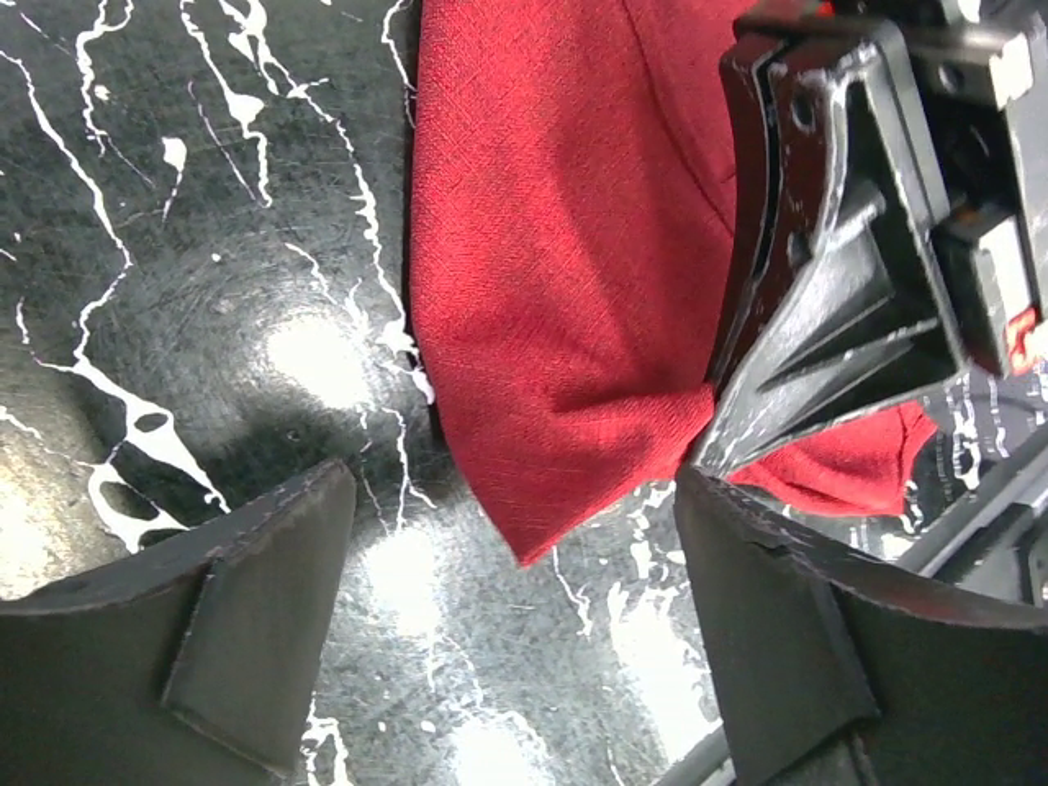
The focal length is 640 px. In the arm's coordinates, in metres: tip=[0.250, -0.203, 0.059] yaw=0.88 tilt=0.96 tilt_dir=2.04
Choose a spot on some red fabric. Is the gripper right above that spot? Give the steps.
Red fabric: at (573, 205)
Where the gripper would land: (452, 463)
Error right in the picture: about 0.042 m
Error up in the picture: about 0.080 m
Picture right, in the arm's axes = (cos(yaw), sin(yaw)) = (cos(0.88), sin(0.88)) = (0.637, 0.771)
Picture up, in the arm's axes = (-sin(yaw), cos(yaw)) = (-0.771, 0.637)
Move = error right * picture right + error up * picture up = 0.042 * (0.637, 0.771) + 0.080 * (-0.771, 0.637) = (-0.035, 0.083) m
Goal = tip + move = (0.250, -0.203) + (-0.035, 0.083) = (0.215, -0.120) m
Distance to move = sqrt((-0.035)^2 + 0.083^2) = 0.090 m
Lined up (within 0.02 m)? 0.090 >= 0.02, so no
